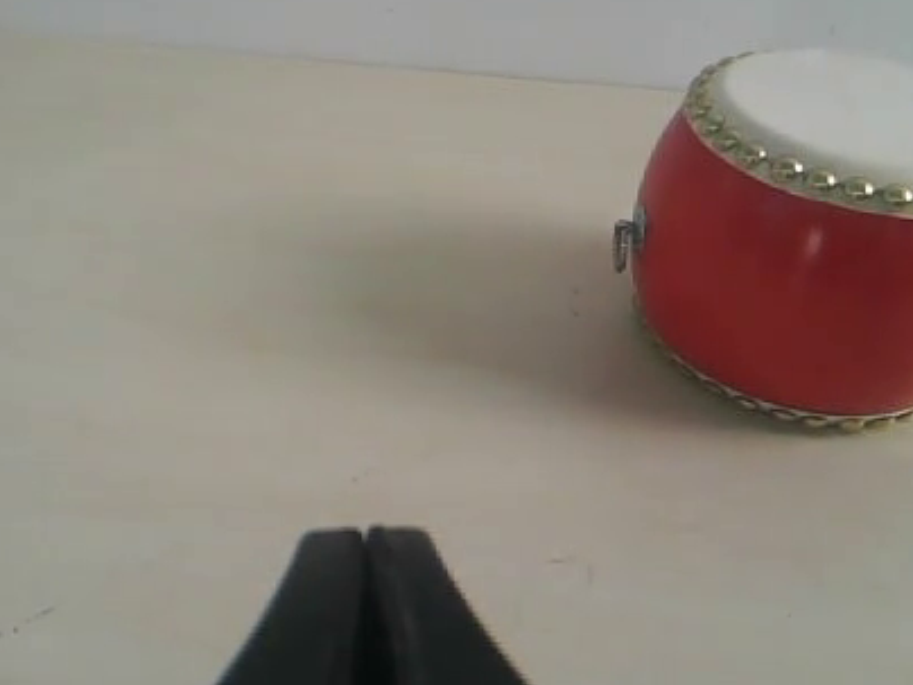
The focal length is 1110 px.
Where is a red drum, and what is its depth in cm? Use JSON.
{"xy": [832, 238], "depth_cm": 36.3}
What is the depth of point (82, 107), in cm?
60.0
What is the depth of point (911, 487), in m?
0.39
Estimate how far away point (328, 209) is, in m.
0.53
